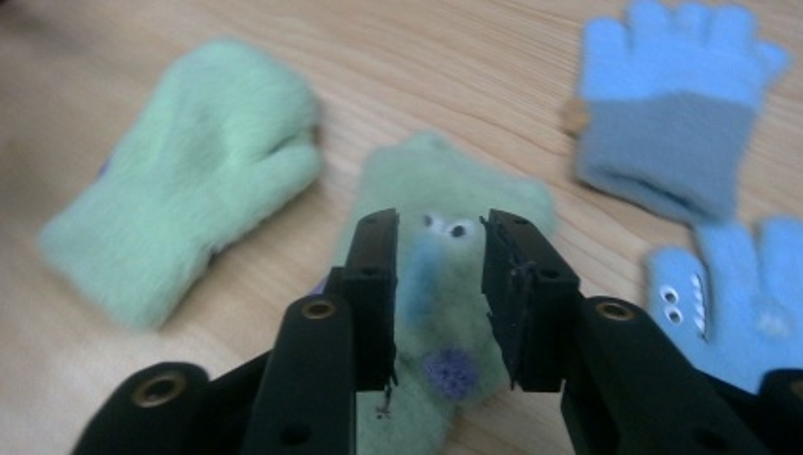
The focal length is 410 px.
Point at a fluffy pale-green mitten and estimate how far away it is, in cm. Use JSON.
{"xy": [213, 160], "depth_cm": 15.3}
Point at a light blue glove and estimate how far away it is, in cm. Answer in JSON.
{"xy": [726, 304], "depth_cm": 13.8}
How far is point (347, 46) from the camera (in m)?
0.204
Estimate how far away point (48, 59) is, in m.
0.202
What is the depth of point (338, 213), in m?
0.165
